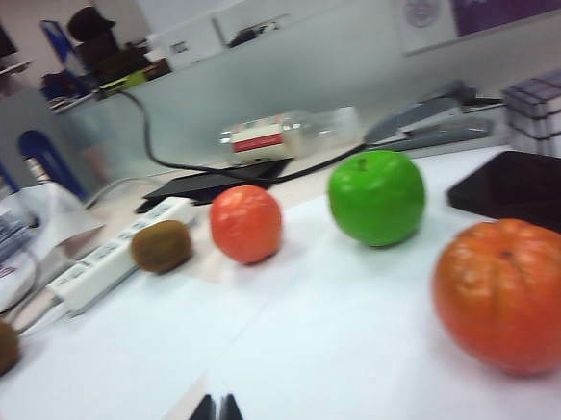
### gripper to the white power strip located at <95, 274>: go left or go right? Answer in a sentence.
Compared with the jaws, the white power strip located at <95, 274> is off to the left.

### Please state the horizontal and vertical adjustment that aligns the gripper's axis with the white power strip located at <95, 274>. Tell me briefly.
Shift 18.7 centimeters to the left and 22.8 centimeters down.

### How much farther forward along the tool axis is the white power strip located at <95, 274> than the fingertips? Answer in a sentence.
The fingertips would come level with the white power strip located at <95, 274> after a forward move of 33.9 centimeters.

